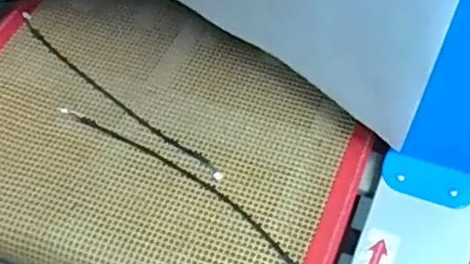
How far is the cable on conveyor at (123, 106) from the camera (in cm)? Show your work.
Endpoints: (24, 20), (220, 181)
True size: about 23.7 cm
Size in pixels = sqrt((220 - 24)^2 + (181 - 20)^2) = 254 px
Focal length: about 640 px
Distance = focal length * true size / size in pixels = 640 * 23.7 / 254 = 59.7 cm
